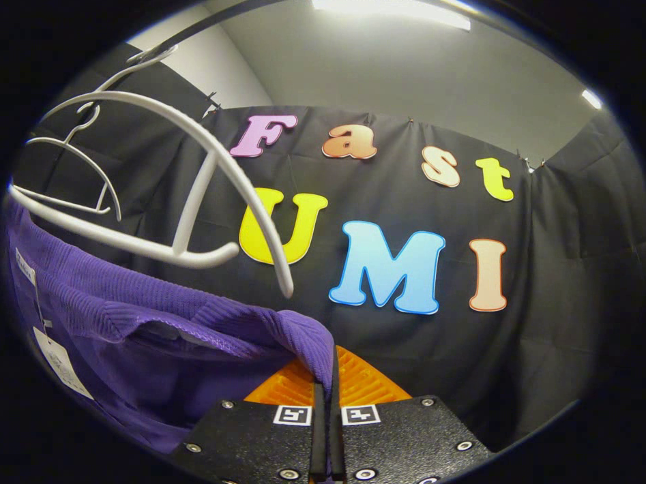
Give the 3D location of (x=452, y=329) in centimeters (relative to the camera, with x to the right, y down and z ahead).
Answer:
(42.7, 32.6, 57.4)

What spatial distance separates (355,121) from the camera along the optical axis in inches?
34.89

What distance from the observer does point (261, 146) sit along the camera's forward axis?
0.851m

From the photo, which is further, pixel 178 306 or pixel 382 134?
pixel 382 134

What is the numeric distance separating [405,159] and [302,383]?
91.4cm

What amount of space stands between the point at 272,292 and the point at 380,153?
733mm

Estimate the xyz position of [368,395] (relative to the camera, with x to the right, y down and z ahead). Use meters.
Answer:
(0.021, 0.081, 0.076)

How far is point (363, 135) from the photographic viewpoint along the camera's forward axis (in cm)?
84.5

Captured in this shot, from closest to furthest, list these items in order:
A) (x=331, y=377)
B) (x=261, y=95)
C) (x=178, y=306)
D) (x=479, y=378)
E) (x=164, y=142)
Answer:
(x=331, y=377) → (x=178, y=306) → (x=479, y=378) → (x=164, y=142) → (x=261, y=95)

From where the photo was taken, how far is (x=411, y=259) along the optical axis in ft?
2.172

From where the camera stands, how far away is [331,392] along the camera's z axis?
84mm

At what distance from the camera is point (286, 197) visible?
2.530ft

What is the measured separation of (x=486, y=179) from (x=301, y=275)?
0.901 meters

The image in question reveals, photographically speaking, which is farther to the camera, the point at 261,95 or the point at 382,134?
the point at 261,95

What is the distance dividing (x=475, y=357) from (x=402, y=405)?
0.790 metres

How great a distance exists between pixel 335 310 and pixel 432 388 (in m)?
0.496

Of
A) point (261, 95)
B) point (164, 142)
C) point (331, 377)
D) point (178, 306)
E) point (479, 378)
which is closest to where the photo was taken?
point (331, 377)

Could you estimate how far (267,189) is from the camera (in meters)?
0.784

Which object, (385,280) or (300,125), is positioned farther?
(300,125)

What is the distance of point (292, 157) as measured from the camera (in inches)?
32.47

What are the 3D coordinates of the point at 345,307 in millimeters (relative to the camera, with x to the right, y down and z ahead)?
(69, 230, 642)

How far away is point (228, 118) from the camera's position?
36.80 inches

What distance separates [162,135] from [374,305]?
4.179ft
